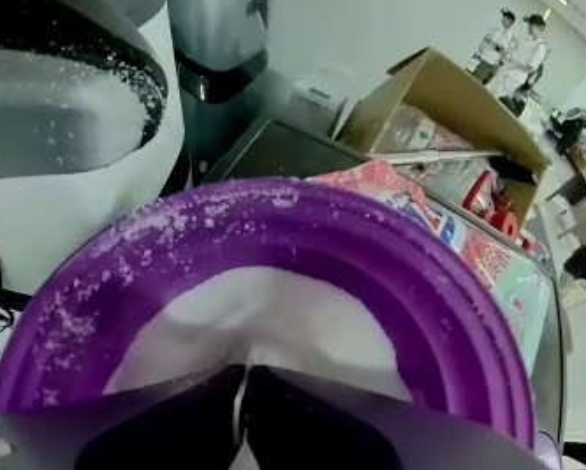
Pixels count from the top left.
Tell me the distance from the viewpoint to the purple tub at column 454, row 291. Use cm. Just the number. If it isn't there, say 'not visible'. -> 9.7
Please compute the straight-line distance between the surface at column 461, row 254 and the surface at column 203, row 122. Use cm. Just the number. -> 81.0
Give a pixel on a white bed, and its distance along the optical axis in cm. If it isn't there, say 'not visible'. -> not visible
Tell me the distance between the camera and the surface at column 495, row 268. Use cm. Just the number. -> 23.7
